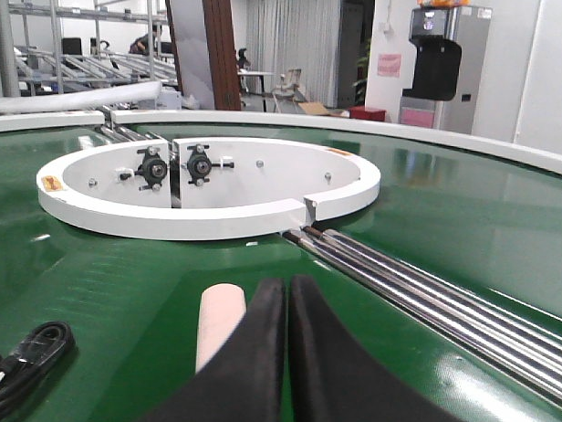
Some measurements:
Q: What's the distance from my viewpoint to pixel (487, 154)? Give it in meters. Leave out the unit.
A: 1.312
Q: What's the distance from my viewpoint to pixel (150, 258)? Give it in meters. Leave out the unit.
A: 0.581
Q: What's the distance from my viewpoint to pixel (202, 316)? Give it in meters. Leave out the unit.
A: 0.371
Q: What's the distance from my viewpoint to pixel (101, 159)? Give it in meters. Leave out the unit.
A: 0.960
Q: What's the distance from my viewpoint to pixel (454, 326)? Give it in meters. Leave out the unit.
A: 0.465
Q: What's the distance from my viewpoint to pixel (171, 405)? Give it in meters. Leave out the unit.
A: 0.066
